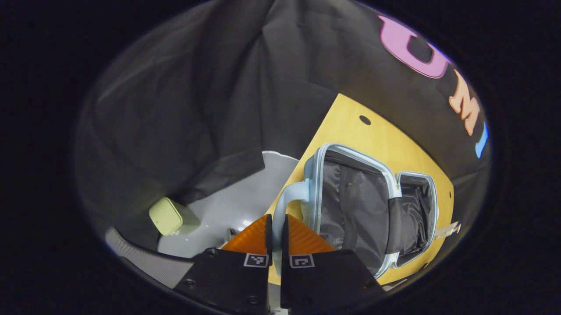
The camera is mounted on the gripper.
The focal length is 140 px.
From the viewpoint of this photo, the surface at (191,127) is 16.3 inches away.
In terms of distance to the camera, between the surface at (236,224) and the surface at (228,60) the larger belongs to the surface at (236,224).
Seen from the camera, the surface at (239,167) lies at a depth of 34.7 inches.
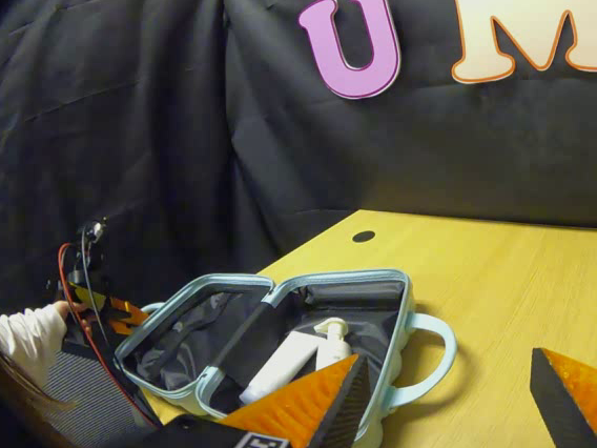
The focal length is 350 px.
From the viewpoint of this photo, the surface at (403,289) is 18.8 inches away.
Seen from the camera, the surface at (368,52) lies at a depth of 26.8 inches.
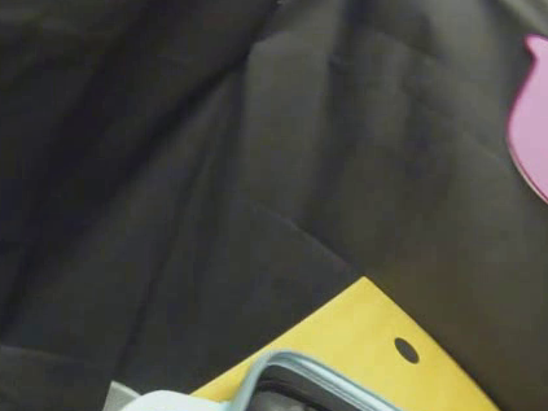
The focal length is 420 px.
From the viewpoint of this photo, the surface at (454,153) is 26.3 inches away.
Seen from the camera, the surface at (8,349) lies at a depth of 26.1 inches.
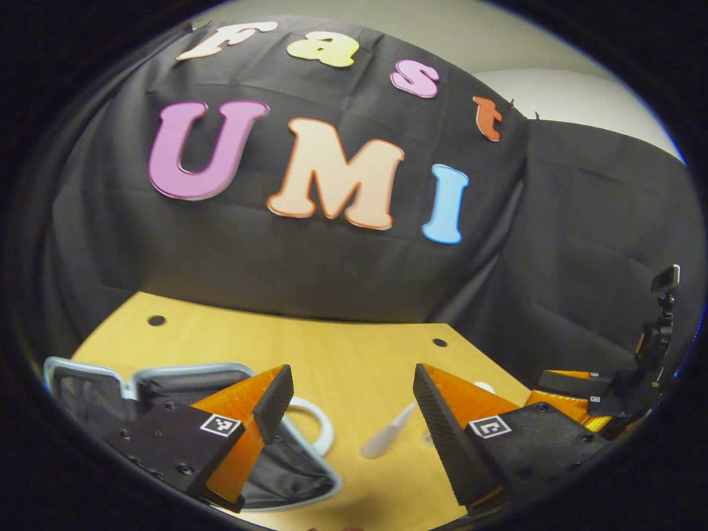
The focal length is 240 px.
From the viewpoint of this photo, the surface at (289,250) is 23.4 inches away.
Seen from the camera, the surface at (441,333) lies at a depth of 30.0 inches.
